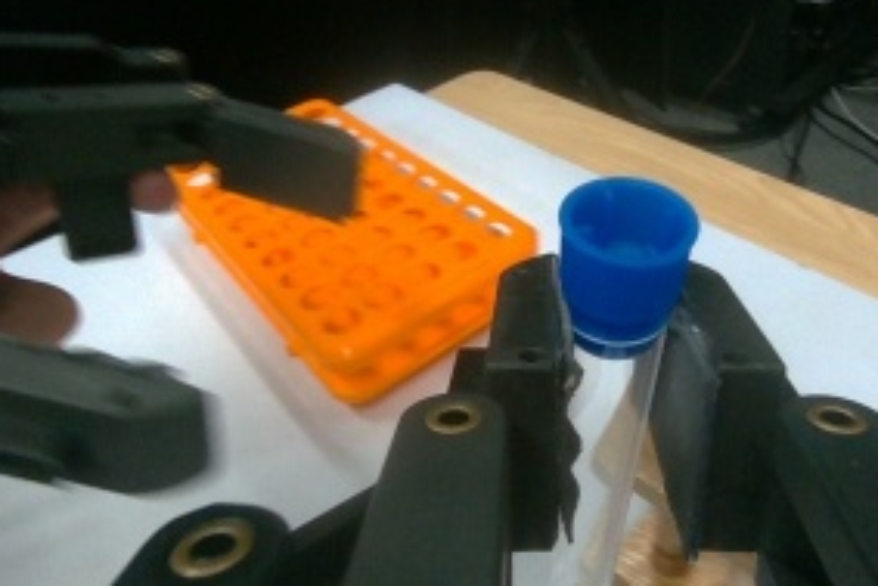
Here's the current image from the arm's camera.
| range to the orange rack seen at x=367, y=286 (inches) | 12.8 |
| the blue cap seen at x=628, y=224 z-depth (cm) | 7.4 |
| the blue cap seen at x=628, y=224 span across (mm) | 13 |
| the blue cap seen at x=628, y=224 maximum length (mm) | 20 |
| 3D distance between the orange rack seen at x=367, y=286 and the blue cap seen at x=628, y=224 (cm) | 26.8 |
